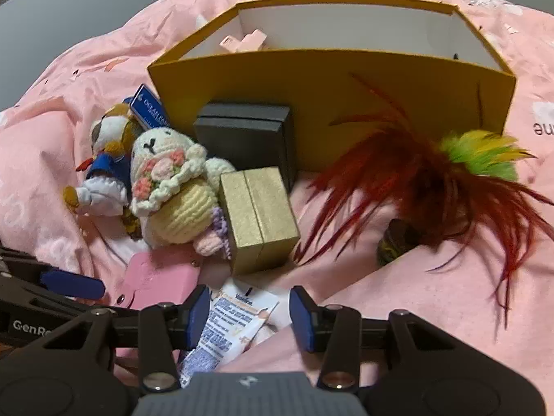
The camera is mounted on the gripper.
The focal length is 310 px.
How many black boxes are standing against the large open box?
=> There is one black box.
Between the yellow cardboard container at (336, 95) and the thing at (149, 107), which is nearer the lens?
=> The yellow cardboard container
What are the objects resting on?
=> A rumpled pink cloth.
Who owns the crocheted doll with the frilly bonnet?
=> Can't tell from the photo.
